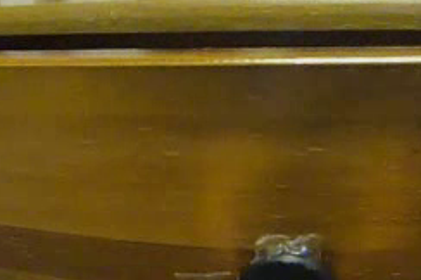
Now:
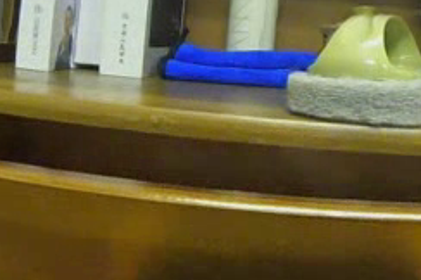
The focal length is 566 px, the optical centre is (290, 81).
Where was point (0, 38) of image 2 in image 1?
out of view
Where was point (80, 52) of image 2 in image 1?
out of view
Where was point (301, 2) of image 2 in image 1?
out of view
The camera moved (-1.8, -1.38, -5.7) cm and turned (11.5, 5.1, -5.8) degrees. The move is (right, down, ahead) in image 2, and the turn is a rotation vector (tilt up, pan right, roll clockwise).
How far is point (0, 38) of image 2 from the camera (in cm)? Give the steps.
In image 1: out of view, so can't triangulate
Depth ≈ 44.4 cm
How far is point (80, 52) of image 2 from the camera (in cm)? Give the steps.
In image 1: out of view, so can't triangulate
Depth ≈ 44.6 cm
